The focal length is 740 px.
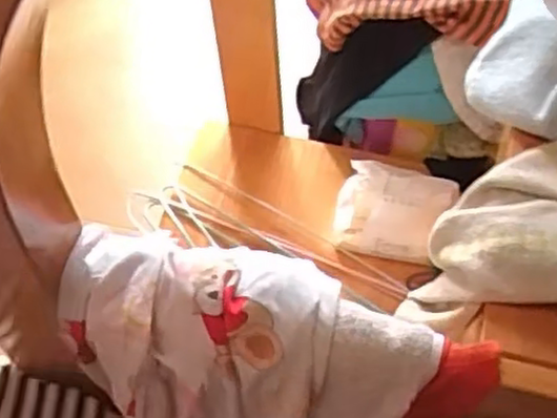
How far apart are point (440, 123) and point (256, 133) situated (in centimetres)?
24.0

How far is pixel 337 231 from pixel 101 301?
0.409 metres

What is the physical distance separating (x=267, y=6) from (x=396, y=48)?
15.8 centimetres

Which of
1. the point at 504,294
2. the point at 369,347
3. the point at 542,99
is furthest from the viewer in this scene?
the point at 542,99

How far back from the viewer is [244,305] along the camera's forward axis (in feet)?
1.570

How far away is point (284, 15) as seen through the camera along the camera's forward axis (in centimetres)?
183.3

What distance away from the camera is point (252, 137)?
0.995m

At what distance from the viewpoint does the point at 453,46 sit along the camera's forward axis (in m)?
0.834

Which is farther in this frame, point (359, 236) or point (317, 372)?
point (359, 236)

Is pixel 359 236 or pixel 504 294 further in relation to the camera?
pixel 359 236

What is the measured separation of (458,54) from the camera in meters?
0.832

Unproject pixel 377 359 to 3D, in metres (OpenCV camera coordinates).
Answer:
(0.064, 0.098, 0.472)

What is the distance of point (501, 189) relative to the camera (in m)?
0.579

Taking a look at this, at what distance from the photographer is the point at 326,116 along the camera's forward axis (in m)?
0.987

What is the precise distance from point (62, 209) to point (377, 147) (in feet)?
1.755

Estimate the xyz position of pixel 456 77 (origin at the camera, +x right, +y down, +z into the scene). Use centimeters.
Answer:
(20.3, -15.0, 84.2)

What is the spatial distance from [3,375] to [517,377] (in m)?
0.423

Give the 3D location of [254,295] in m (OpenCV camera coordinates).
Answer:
(-0.015, 0.057, 0.483)

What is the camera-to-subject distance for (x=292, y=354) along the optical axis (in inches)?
18.86

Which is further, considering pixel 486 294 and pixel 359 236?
pixel 359 236

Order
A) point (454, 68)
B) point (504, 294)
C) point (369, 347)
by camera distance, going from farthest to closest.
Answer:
point (454, 68)
point (504, 294)
point (369, 347)

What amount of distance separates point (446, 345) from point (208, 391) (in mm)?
162

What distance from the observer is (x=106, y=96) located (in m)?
1.459
